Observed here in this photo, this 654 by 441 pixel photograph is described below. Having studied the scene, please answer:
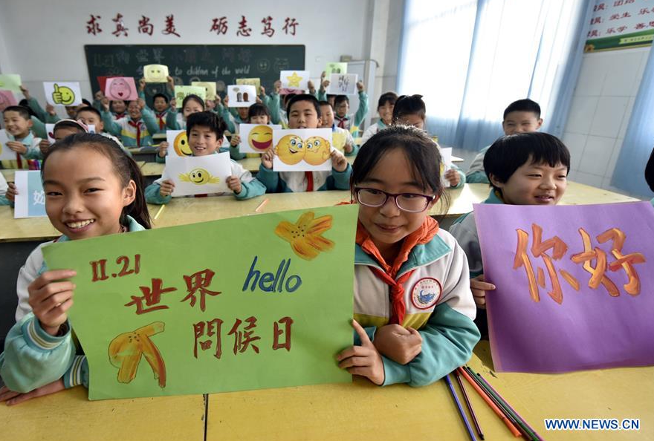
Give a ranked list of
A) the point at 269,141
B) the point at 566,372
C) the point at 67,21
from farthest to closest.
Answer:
the point at 67,21, the point at 269,141, the point at 566,372

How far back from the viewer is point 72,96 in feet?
13.9

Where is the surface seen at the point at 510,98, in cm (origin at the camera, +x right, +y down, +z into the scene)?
(212, -142, 385)

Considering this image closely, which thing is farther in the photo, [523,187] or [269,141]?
[269,141]

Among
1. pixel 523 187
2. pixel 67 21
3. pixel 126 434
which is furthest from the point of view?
pixel 67 21

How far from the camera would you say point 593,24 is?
3.06 metres

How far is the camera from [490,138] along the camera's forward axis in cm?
421

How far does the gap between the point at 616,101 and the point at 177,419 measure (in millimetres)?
3865

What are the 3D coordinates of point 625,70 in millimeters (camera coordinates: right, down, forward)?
(2521, -1273, 2808)

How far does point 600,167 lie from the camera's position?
10.1 feet

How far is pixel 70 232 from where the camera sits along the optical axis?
83 centimetres

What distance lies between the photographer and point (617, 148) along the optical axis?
2.91m

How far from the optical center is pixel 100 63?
6.46 metres

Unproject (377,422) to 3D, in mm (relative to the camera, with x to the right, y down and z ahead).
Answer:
(96, 381, 630)

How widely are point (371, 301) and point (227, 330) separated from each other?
14.2 inches

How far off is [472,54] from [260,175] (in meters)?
3.62

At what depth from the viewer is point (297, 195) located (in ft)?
7.26

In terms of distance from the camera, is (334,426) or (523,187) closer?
(334,426)

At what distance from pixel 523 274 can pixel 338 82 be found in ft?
13.2

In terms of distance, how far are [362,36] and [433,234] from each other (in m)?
7.19

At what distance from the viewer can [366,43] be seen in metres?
6.88

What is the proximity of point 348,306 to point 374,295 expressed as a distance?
19cm
